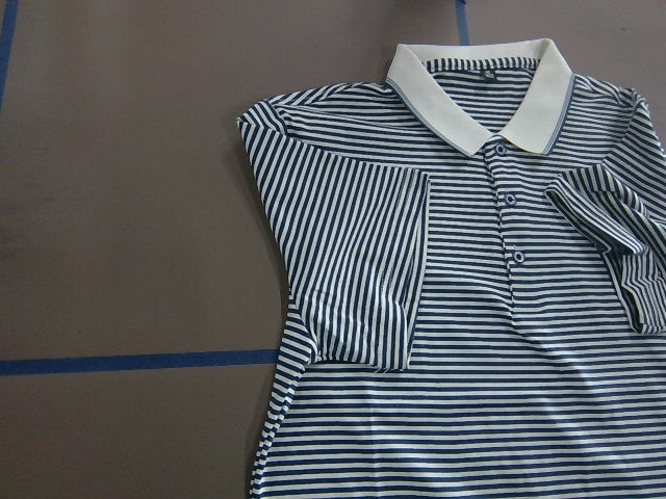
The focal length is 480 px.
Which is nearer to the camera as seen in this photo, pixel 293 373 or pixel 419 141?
pixel 293 373

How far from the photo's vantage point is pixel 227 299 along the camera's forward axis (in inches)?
14.03

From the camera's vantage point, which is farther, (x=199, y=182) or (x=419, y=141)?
(x=419, y=141)

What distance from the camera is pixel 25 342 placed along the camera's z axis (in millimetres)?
324

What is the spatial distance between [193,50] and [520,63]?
0.303 m

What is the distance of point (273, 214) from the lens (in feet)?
1.232

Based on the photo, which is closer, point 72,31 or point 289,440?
point 289,440

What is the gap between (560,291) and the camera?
0.400 meters

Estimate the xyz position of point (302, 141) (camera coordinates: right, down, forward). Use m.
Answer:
(-0.026, -0.091, 0.396)

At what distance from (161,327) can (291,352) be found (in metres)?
0.093

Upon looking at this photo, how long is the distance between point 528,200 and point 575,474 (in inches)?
8.66

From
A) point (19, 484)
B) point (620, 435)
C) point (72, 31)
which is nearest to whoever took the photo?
point (19, 484)

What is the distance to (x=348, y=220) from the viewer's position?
15.16 inches

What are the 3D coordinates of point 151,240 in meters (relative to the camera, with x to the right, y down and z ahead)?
(-0.135, -0.009, 0.359)

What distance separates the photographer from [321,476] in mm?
330

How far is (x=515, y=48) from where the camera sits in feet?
1.537

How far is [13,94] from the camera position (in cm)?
37.5

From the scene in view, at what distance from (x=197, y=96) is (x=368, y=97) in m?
0.146

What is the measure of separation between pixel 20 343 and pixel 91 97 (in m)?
0.196

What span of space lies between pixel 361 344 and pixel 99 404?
182 mm

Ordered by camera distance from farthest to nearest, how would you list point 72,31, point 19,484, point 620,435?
point 72,31, point 620,435, point 19,484

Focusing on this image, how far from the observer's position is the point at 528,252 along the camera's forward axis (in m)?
0.405

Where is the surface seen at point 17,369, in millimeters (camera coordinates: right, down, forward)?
(-209, 78, 318)
